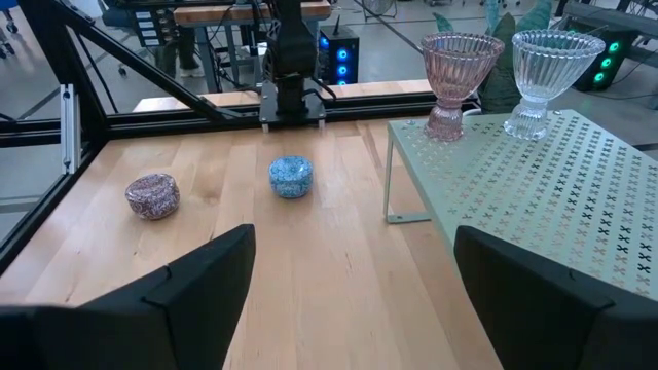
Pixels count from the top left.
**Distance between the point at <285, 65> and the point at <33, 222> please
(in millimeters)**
424 millimeters

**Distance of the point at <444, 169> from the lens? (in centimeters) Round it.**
29 centimeters

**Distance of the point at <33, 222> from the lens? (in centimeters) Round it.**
44 centimeters

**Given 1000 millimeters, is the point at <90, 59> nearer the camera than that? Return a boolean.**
True

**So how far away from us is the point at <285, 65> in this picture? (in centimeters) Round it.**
56 centimeters

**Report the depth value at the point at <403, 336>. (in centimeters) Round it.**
31 centimeters

